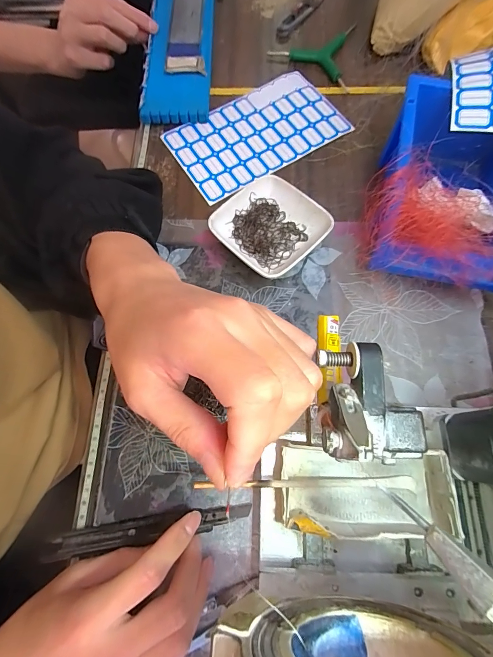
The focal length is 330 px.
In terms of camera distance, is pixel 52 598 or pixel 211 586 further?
pixel 211 586

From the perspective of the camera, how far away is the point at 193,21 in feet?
1.408

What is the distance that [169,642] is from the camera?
202 mm

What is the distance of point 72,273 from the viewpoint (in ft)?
0.919

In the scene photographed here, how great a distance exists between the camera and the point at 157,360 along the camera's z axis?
144mm

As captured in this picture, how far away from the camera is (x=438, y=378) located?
0.299 meters

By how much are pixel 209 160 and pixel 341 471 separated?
0.351 meters

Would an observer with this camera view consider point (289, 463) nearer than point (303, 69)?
Yes

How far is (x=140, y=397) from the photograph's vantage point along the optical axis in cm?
15.3

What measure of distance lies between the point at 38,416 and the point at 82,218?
230 mm

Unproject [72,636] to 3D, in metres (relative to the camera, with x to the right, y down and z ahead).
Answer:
(-0.097, 0.172, 0.186)

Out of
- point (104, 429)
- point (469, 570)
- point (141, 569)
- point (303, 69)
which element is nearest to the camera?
point (469, 570)

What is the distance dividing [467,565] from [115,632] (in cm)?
19.9

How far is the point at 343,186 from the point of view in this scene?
0.376 metres

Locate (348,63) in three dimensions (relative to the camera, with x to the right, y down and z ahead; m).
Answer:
(0.133, -0.346, 0.436)

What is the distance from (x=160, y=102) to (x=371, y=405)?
41.7cm

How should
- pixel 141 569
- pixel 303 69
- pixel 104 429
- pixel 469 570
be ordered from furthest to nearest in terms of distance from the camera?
1. pixel 303 69
2. pixel 104 429
3. pixel 141 569
4. pixel 469 570

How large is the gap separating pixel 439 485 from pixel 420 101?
0.330m

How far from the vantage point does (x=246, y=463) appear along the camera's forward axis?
12.2 centimetres

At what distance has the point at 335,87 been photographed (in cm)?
42.3

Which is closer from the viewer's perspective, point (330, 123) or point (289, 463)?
point (289, 463)

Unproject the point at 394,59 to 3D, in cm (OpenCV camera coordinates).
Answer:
(19.6, -35.5, 44.2)

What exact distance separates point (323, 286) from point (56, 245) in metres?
0.236
